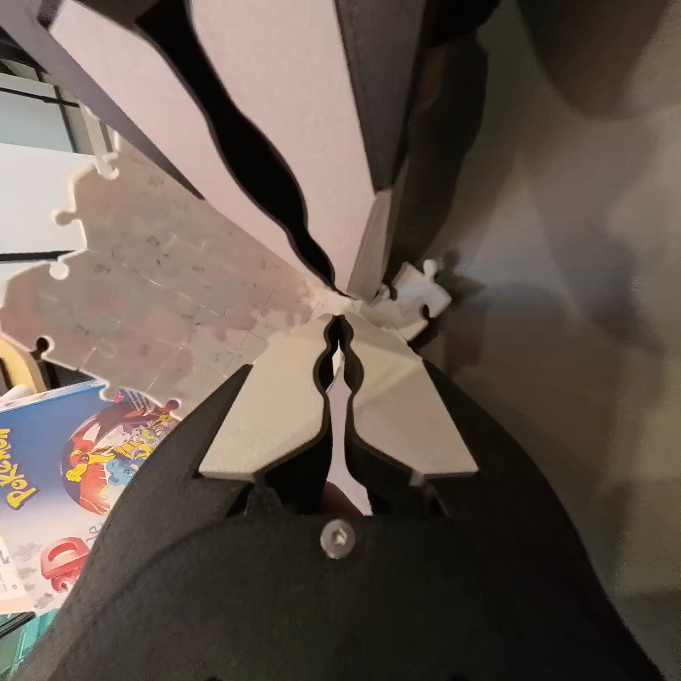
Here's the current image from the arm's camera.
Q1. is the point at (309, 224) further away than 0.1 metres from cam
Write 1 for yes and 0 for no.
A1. 0

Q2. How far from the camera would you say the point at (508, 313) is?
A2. 0.091 metres

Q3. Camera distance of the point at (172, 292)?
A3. 0.122 metres

